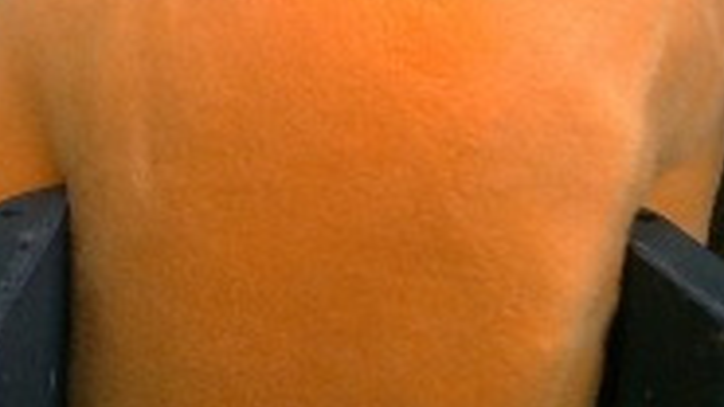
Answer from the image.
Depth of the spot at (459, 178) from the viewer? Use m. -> ~0.073 metres
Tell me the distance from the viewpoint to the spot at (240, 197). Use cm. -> ~7.5 centimetres
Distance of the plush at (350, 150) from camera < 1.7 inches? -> No
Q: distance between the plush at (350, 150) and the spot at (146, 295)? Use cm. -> ~2.4 centimetres
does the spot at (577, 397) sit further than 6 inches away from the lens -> No
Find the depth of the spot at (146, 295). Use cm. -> ~7.8 centimetres
